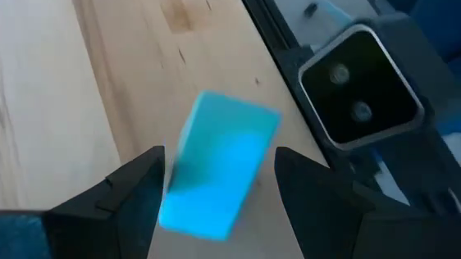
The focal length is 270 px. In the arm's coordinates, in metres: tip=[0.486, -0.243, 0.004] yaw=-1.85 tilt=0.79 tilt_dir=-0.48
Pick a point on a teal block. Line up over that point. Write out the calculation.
Teal block: at (219, 173)
Where the gripper would land: (224, 160)
Offset right in the image ≈ -0.006 m
Offset up in the image ≈ -0.008 m
Image right, in the arm's axes = (cos(yaw), sin(yaw)) = (cos(-1.85), sin(-1.85)) = (-0.276, -0.961)
Image up, in the arm's axes = (-sin(yaw), cos(yaw)) = (0.961, -0.276)
Move = offset right × image right + offset up × image up = -0.006 × (-0.276, -0.961) + (-0.008) × (0.961, -0.276) = (-0.006, 0.008) m
New position = tip + move = (0.486, -0.243) + (-0.006, 0.008) = (0.480, -0.235) m
Length of the move = √((-0.006)² + 0.008²) = 0.010 m
Lined up already (within 0.02 m)? 0.010 < 0.02, so yes
